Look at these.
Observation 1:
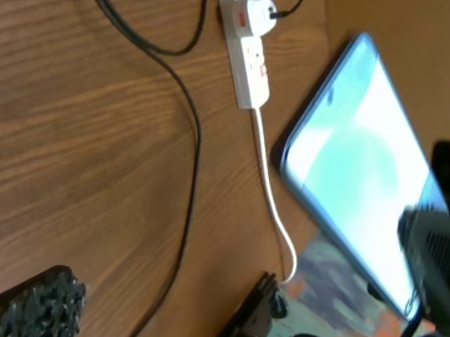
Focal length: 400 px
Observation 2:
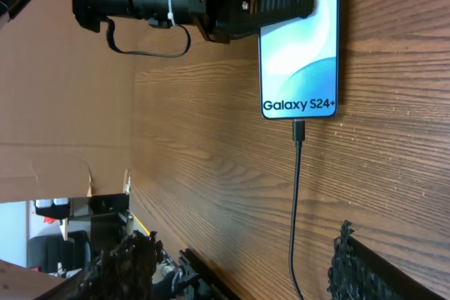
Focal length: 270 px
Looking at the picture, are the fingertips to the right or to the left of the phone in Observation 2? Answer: left
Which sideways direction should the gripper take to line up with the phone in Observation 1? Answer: right
